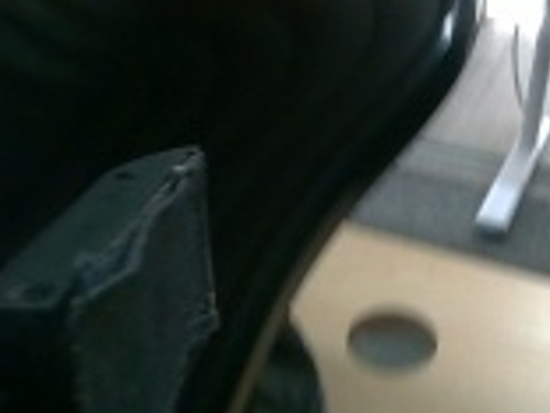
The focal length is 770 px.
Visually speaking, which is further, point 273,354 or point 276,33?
point 273,354

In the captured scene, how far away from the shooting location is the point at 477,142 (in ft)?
6.04

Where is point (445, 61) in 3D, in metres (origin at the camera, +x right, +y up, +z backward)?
(0.059, 0.050, -0.257)

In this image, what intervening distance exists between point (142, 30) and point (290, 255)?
12.5cm

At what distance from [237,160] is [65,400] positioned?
19.2 centimetres

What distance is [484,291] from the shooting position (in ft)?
1.47

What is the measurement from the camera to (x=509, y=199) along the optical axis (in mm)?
1581

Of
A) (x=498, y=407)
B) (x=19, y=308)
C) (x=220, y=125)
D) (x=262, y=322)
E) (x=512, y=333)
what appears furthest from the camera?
(x=512, y=333)

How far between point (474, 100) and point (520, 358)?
1662 millimetres

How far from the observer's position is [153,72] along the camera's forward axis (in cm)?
29.6

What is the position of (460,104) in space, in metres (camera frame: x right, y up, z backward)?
(0.490, 0.271, -1.978)

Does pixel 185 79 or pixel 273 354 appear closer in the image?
pixel 185 79

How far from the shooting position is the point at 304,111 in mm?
261

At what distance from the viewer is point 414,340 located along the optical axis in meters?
0.42

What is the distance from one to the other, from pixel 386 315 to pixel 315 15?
0.681 feet

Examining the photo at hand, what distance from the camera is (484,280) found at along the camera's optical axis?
1.493 ft

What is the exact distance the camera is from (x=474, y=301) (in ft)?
1.45

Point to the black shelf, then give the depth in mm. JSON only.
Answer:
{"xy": [114, 79], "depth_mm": 301}
